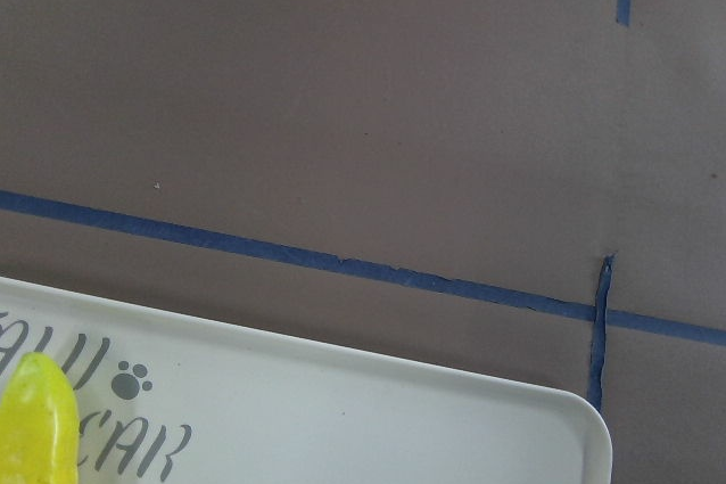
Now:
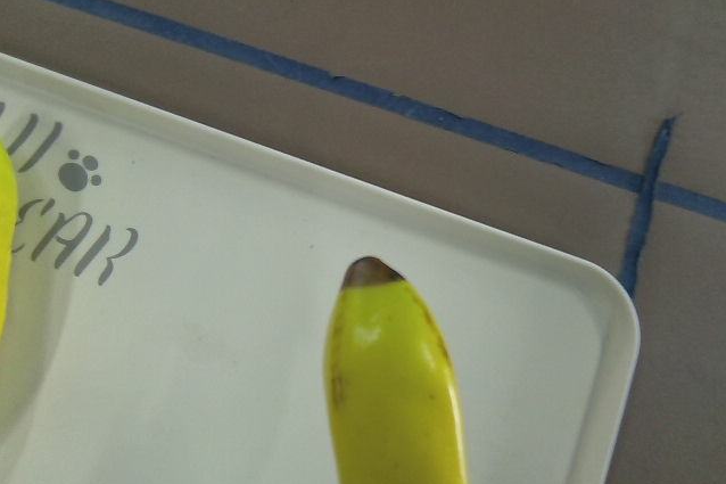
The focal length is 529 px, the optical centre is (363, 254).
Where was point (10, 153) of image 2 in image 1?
[65, 372]
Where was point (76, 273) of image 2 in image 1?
[139, 475]
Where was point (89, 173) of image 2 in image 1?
[140, 380]
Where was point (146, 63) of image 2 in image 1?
[176, 271]
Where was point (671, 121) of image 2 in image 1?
[611, 258]
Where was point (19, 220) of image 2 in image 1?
[81, 434]
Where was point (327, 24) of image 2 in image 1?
[329, 215]
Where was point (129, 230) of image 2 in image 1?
[183, 427]
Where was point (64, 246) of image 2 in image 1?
[125, 452]
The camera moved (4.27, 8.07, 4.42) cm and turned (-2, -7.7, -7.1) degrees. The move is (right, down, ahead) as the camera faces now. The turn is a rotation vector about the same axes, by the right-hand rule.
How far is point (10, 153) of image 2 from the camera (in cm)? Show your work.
Match in image 1: (65, 372)
Lens distortion: small
With the camera's turn undone = (65, 372) rotated by (2, 7.7, 7.1) degrees = (144, 315)
Shift in y = 315 - 153 = 162 px
Pixels from centre = 315 - 254 = 61 px
Depth = (focal length · move down - pixels from centre · move ahead) / shift = (529 · 8.07 - 61 · 4.42) / 162 = (4269.03 - 269.62) / 162 = 3999.41 / 162 = 24.7 cm
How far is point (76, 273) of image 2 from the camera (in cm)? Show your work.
Match in image 1: (139, 475)
Lens distortion: small
With the camera's turn undone = (139, 475) rotated by (2, 7.7, 7.1) degrees = (198, 420)
Shift in y = 420 - 273 = 147 px
Pixels from centre = 420 - 254 = 166 px
Depth = (focal length · move down - pixels from centre · move ahead) / shift = (529 · 8.07 - 166 · 4.42) / 147 = (4269.03 - 733.72) / 147 = 3535.31 / 147 = 24.0 cm
